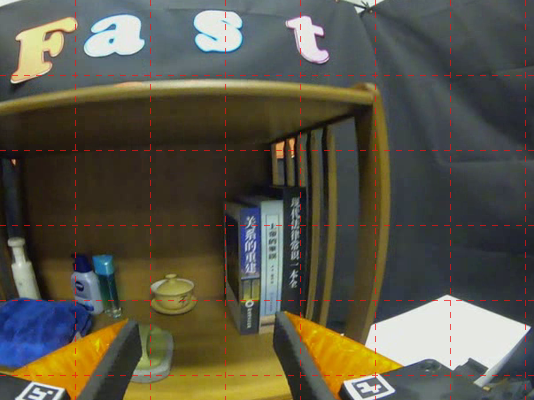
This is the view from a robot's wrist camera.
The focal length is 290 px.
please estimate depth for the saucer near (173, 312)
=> 489mm
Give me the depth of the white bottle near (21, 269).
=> 382mm
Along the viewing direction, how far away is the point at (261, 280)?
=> 427mm
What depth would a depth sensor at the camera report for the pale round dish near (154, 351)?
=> 335mm
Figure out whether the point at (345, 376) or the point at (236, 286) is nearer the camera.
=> the point at (345, 376)
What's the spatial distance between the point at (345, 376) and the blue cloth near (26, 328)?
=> 449mm
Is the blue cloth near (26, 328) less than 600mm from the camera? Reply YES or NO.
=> YES
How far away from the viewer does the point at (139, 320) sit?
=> 463mm
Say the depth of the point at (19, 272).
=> 378mm
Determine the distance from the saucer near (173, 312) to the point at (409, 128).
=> 1133mm
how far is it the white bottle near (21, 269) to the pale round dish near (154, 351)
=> 318mm
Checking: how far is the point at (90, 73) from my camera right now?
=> 769mm
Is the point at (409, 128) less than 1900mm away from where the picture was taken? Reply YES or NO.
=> YES
